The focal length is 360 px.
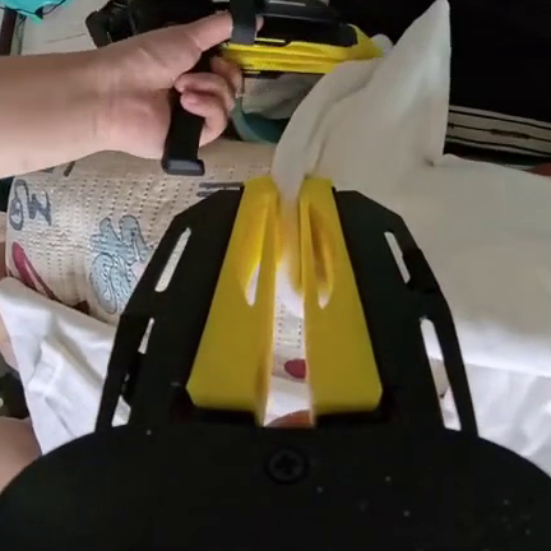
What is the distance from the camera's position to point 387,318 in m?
0.076

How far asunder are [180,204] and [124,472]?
23.2 centimetres

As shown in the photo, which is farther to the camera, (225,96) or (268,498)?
(225,96)

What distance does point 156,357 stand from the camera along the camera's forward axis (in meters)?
0.072

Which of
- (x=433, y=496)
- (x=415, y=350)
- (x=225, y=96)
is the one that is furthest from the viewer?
(x=225, y=96)

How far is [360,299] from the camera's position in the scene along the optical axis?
80 millimetres

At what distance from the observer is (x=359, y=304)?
0.079 meters

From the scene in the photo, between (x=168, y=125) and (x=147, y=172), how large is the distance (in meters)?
0.077

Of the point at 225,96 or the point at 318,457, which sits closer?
the point at 318,457

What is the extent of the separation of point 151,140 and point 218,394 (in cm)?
18.5

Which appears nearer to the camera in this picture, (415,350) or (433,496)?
(433,496)

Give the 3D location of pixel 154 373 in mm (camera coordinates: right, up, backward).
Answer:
(-24, -20, -70)

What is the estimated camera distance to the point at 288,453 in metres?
0.055

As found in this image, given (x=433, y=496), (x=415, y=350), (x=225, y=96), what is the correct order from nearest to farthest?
(x=433, y=496) < (x=415, y=350) < (x=225, y=96)

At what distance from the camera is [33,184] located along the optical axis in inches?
11.98

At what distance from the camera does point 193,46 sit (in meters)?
0.177

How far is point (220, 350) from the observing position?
0.241 ft

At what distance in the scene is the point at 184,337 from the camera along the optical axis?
0.075 metres

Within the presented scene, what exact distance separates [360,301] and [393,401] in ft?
0.077

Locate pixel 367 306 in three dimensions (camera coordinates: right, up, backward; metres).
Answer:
(0.020, -0.007, -0.078)

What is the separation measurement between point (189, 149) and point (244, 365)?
0.172 metres

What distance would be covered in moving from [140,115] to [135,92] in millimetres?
14

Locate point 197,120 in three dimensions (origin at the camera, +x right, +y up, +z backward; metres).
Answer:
(-0.050, 0.093, -0.204)
